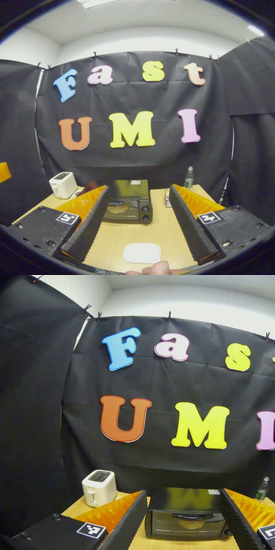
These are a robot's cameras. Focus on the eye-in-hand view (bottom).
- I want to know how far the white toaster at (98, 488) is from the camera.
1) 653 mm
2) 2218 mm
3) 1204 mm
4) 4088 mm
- 1
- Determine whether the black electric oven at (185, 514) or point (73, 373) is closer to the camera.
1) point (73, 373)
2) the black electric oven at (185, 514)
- 2
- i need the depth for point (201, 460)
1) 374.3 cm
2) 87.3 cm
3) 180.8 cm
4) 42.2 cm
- 2
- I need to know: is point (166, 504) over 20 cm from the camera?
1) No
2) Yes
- 2
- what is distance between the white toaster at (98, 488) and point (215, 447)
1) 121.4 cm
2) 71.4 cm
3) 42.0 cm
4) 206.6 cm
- 2
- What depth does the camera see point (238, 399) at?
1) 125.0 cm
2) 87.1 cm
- 2
